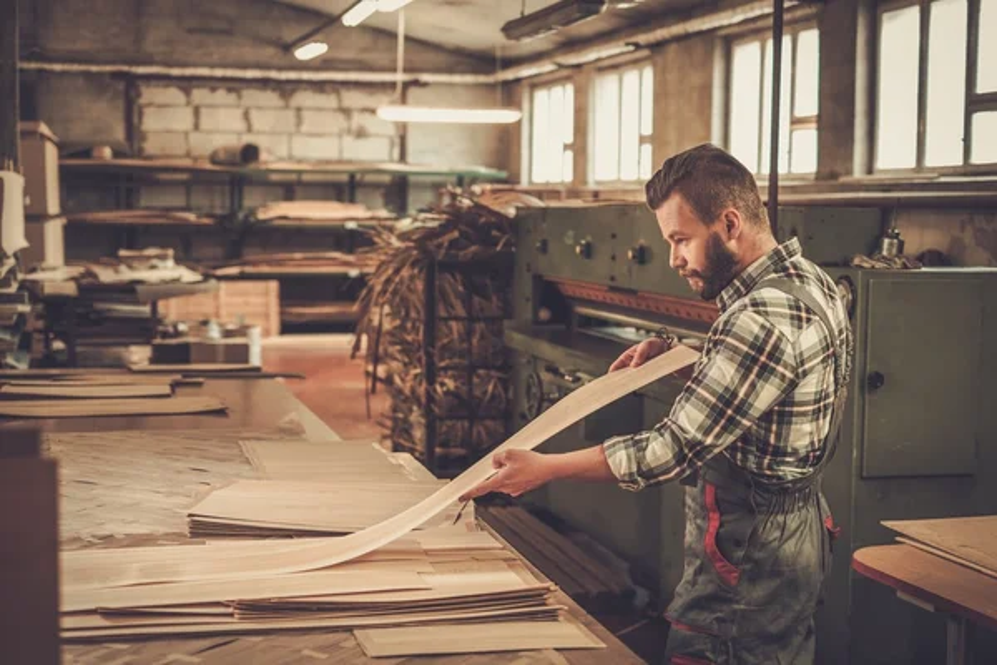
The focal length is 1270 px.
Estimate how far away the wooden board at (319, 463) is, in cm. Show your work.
Opposite edges: (247, 460), (419, 463)
Physical span ≈ 39.5 cm
Span in the image = √((419 - 247)² + (463 - 460)²) = 172 px
Depth = focal length × physical span / span in the image = 1270 × 39.5 / 172 = 291.7 cm
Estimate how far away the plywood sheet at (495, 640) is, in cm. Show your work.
Opposite edges: (358, 643), (592, 632)
Physical span ≈ 33.0 cm
Span in the image = √((592 - 358)² + (643 - 632)²) = 234 px
Depth = focal length × physical span / span in the image = 1270 × 33.0 / 234 = 179.1 cm
